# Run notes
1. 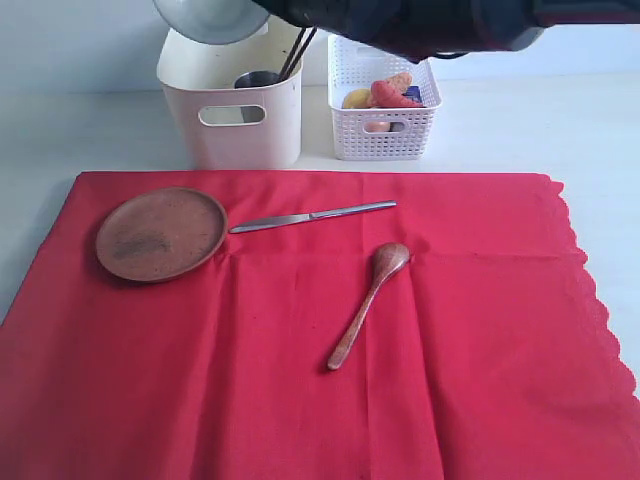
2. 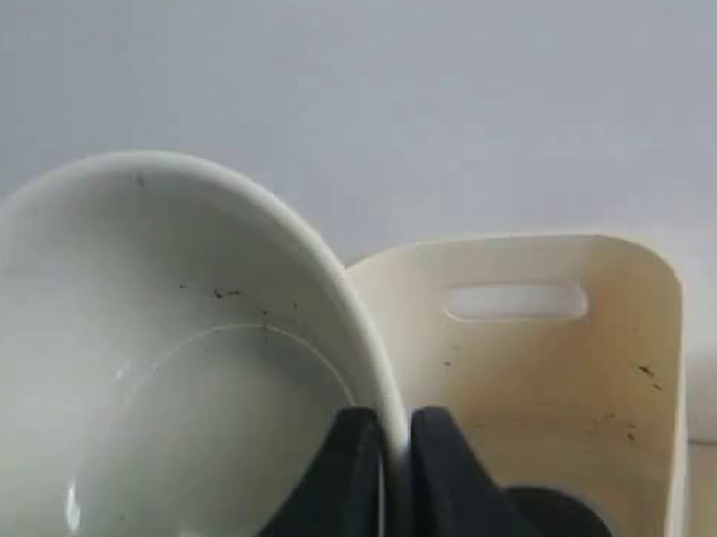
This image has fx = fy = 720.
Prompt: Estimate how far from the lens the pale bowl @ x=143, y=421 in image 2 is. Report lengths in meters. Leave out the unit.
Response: 0.162

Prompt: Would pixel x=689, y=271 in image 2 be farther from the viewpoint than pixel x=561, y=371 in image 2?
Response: No

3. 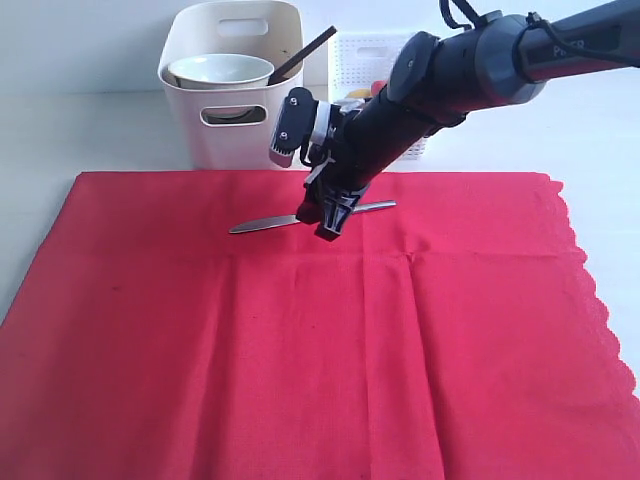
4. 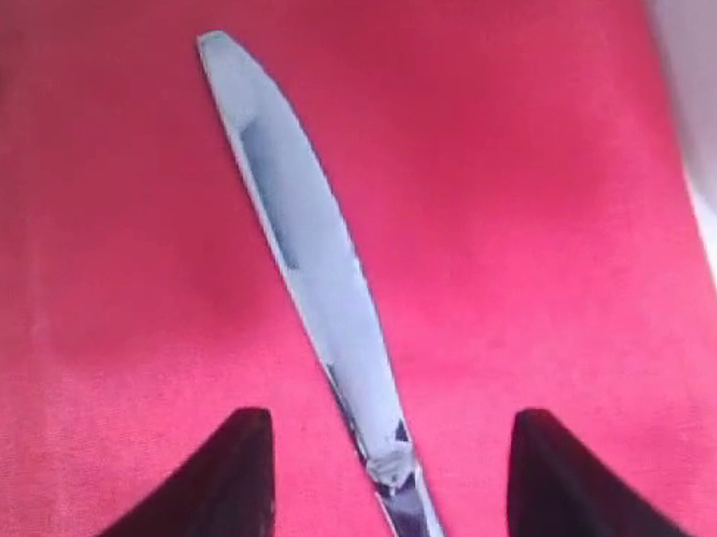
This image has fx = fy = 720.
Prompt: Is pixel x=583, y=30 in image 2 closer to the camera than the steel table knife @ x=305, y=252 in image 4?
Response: No

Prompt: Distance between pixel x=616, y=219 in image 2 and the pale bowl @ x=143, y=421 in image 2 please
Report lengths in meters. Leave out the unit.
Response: 0.234

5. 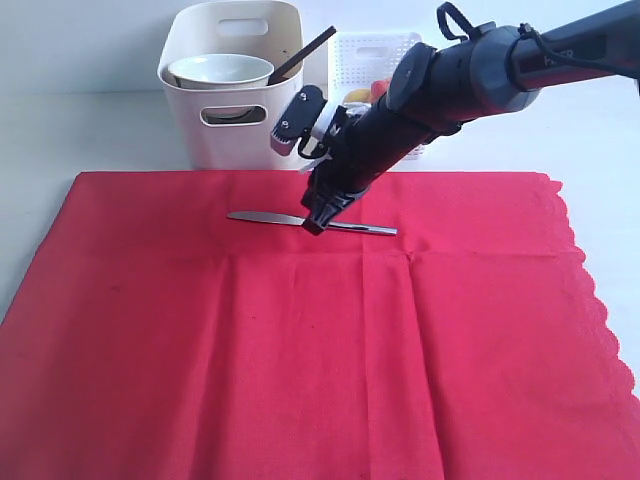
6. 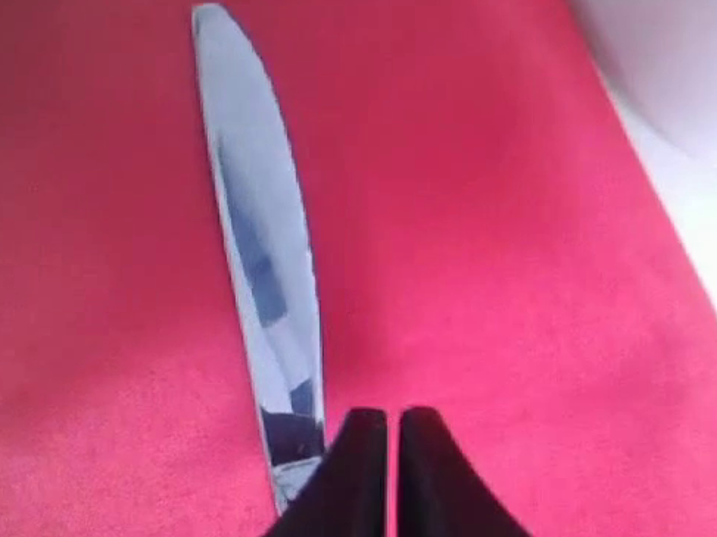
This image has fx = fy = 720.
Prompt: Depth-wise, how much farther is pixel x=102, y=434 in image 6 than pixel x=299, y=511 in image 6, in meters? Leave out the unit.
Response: 0.051

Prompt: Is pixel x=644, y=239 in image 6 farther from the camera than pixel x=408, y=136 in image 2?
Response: No

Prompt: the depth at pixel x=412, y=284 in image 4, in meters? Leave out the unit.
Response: 0.154

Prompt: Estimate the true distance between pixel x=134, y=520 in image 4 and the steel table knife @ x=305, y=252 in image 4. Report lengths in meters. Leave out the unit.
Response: 0.076

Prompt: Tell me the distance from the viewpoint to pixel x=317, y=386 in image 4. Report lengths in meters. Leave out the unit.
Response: 0.148

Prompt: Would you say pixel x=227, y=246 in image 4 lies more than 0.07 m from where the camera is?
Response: Yes

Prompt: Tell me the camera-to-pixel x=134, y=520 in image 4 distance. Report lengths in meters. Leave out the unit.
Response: 0.083

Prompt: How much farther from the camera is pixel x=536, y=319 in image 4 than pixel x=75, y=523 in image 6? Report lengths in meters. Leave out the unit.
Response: 0.026

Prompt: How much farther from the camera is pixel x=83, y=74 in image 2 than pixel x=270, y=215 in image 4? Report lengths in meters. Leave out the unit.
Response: 0.234

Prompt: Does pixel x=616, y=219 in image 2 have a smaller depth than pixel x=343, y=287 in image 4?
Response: No

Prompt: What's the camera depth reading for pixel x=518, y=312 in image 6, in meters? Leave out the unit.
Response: 0.144

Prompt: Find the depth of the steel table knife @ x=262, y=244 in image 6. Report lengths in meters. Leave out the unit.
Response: 0.144

